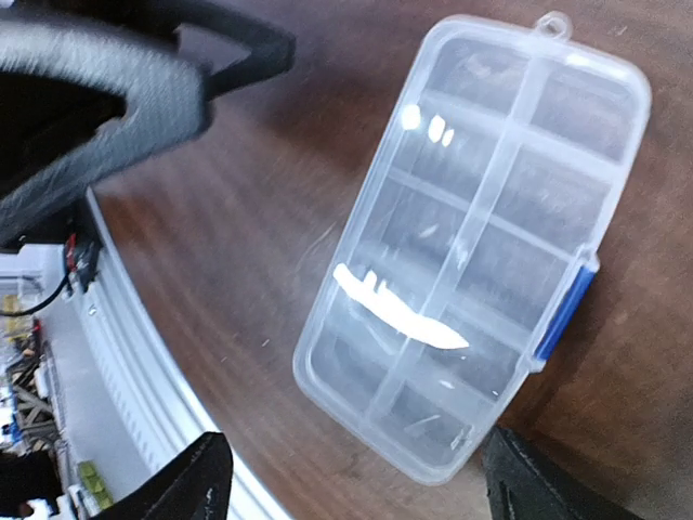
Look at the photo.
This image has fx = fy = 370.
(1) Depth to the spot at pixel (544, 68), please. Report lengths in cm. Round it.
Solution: 9
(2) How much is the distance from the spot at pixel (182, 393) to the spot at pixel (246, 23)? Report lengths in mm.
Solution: 206
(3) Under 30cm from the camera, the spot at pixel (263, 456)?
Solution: yes
